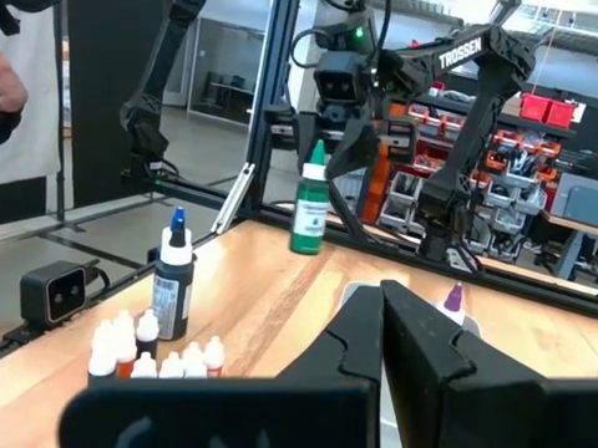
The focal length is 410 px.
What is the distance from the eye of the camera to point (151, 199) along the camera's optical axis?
3.369 metres

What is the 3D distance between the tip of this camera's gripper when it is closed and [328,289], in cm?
47.7

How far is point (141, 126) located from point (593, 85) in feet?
14.644

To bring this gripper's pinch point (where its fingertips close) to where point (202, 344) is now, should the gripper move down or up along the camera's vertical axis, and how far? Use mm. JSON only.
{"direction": "down", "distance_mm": 101}

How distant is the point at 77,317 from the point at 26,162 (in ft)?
7.700

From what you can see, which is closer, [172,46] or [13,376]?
[13,376]

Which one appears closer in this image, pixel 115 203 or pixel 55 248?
pixel 55 248

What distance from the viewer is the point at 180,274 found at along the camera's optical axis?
38.8 centimetres

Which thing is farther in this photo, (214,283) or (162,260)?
(214,283)

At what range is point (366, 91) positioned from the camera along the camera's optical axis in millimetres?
456

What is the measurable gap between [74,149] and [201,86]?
229.5 centimetres

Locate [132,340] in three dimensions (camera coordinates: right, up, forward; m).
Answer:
(-0.133, -0.094, 0.340)

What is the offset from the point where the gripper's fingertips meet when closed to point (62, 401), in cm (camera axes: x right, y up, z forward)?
(-19.8, -11.5, 21.3)

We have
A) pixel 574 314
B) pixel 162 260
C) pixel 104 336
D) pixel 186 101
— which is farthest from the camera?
pixel 186 101

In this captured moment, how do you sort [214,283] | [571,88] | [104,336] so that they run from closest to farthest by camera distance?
[104,336], [214,283], [571,88]

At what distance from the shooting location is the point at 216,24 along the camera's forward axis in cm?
444.0

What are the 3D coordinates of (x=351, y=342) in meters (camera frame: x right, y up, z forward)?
(0.009, -0.020, 0.069)

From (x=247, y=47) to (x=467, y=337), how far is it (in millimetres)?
4778

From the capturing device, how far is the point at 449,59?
0.571 m

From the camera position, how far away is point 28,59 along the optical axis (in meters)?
2.178

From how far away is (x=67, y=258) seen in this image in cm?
221.0

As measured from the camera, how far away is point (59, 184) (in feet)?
8.494

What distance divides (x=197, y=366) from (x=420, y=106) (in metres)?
2.197

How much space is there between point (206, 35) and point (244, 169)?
430.8 centimetres

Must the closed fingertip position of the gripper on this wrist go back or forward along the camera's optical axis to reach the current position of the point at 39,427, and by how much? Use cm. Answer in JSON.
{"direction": "forward", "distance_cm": 19.0}

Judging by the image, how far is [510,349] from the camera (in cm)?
50.6

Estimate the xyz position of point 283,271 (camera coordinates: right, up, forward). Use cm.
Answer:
(-2.1, -7.1, 60.4)
